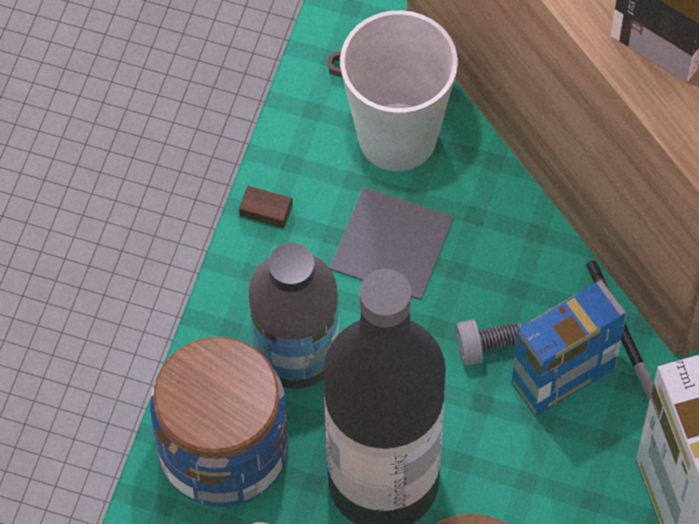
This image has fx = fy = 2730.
Work out how far the jar at pixel [219, 422] is from the cup at pixel [398, 78].
1 ft
Say the depth of the jar at pixel [219, 422].
[A] 10 ft
[B] 6 ft
[B]
At what distance from the camera does the cup at pixel [398, 78] appear?
[A] 6 ft
[B] 17 ft
[C] 11 ft
[D] 4 ft
[A]
8.1 ft: is the bolt at pixel [482, 340] farther than that from the camera?
[A] No
[B] Yes
[A]
What's the depth to the bottle at pixel [384, 409]?
[A] 5 ft
[B] 3 ft
[A]
